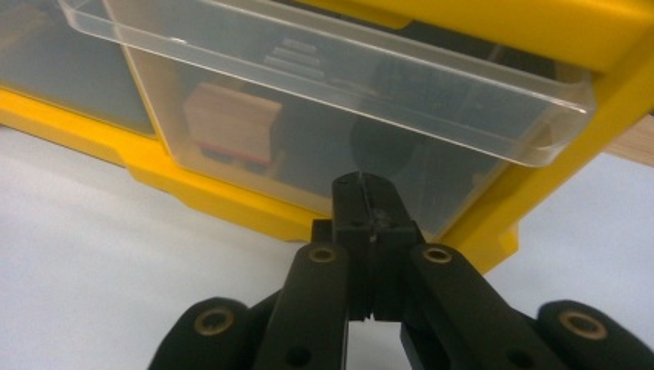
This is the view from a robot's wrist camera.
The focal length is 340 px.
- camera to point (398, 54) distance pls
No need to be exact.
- Roughly 0.07 m from the viewpoint.
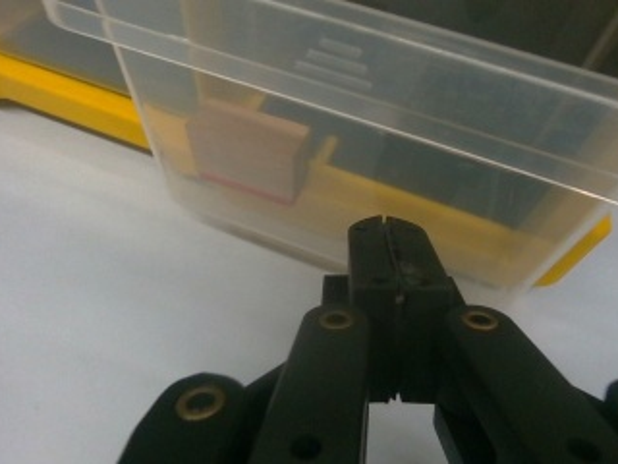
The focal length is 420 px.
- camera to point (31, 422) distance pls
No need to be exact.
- Roughly 0.13 m from the viewpoint.
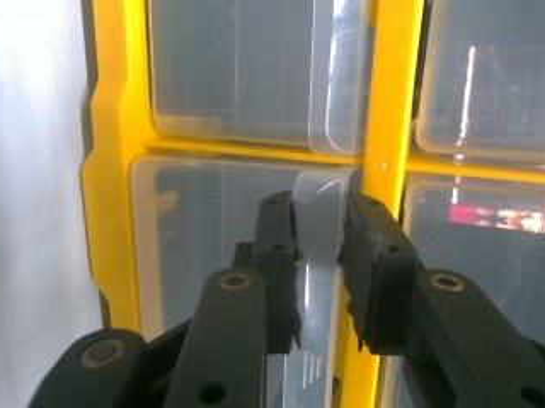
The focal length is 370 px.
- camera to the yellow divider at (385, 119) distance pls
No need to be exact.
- Roughly 0.10 m from the viewpoint.
